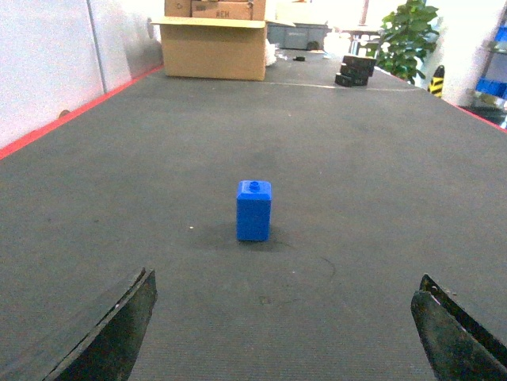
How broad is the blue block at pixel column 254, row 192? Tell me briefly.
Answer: I'd estimate 4.4 centimetres.
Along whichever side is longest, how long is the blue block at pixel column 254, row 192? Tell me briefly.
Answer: Estimated 8.4 centimetres.
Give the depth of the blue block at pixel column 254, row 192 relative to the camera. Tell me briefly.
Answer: I'd say 42.2 centimetres.
